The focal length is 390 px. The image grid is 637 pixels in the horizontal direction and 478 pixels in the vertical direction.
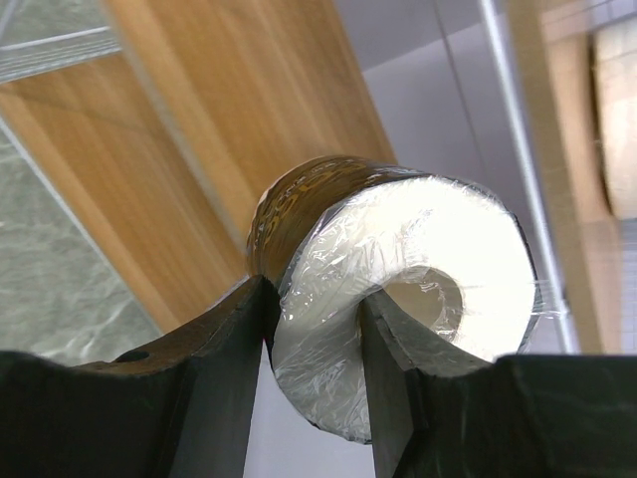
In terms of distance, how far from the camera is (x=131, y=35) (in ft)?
0.624

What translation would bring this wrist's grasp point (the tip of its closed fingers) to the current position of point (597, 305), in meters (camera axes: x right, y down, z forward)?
(0.111, 0.008, 0.002)

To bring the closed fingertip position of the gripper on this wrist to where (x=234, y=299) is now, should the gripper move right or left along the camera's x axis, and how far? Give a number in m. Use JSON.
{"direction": "left", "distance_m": 0.022}

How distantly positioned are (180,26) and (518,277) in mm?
208

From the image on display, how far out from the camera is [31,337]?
351mm

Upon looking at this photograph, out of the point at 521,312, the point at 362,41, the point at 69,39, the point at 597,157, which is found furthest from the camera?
the point at 362,41

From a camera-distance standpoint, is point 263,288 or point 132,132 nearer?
point 263,288

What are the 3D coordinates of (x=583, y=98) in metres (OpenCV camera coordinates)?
(0.110, -0.059, 0.165)

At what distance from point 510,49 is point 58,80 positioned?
412mm

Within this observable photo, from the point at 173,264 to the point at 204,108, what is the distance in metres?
0.271

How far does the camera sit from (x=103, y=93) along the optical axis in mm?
398

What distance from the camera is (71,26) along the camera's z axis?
39.3 centimetres

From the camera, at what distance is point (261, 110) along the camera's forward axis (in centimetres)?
24.7

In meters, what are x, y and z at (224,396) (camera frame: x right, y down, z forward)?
(-0.022, 0.035, 0.085)

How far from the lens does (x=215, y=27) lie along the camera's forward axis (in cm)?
22.7

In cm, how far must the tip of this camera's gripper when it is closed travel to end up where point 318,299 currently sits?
3.1

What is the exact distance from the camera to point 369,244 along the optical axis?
119mm

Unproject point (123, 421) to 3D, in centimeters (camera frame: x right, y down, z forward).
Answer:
(-2.6, 2.4, 5.0)

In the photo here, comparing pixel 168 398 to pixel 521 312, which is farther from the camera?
pixel 521 312

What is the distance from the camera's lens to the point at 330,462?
44.6 cm

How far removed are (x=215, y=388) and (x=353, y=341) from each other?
57 millimetres

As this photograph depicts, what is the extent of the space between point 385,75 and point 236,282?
1.060 feet

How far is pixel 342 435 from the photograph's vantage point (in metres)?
0.134

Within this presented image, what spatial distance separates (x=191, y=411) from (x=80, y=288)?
387 mm

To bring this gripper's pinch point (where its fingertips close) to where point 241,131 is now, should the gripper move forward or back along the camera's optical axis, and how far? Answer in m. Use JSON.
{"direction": "forward", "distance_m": 0.085}

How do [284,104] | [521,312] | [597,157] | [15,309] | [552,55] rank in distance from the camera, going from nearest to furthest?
[552,55] → [521,312] → [597,157] → [284,104] → [15,309]
